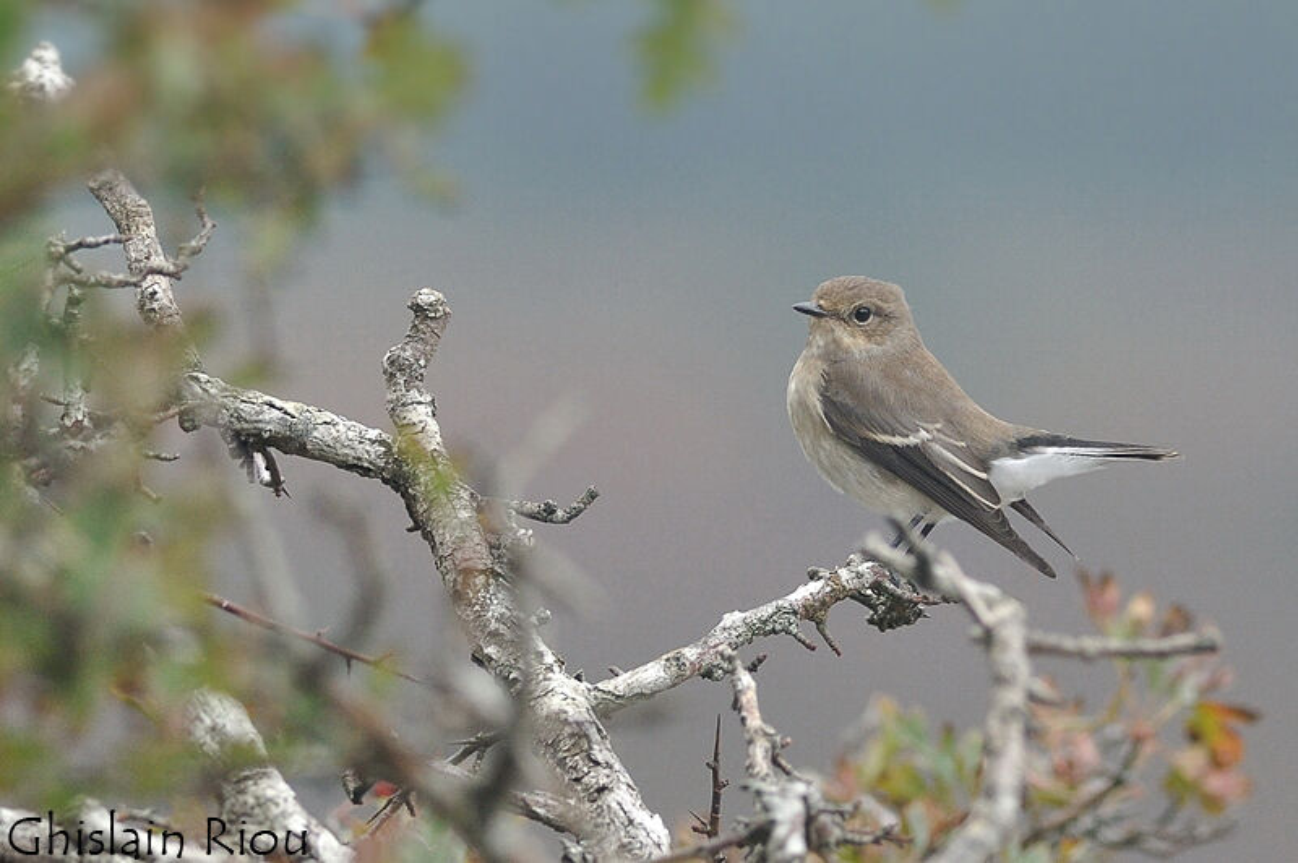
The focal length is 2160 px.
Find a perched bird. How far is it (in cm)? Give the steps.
Pixel: (920, 425)
Endpoints: (797, 309), (1070, 552)
Size in pixels = sqrt((1070 - 797)**2 + (552 - 309)**2) = 365 px
Actual size ~ 10.4 cm
Distance from the camera = focal length * actual size / size in pixels = 2160 * 10.4 / 365 = 61.5 cm
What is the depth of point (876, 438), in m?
0.608
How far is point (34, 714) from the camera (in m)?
0.285
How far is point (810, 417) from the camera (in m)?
0.626
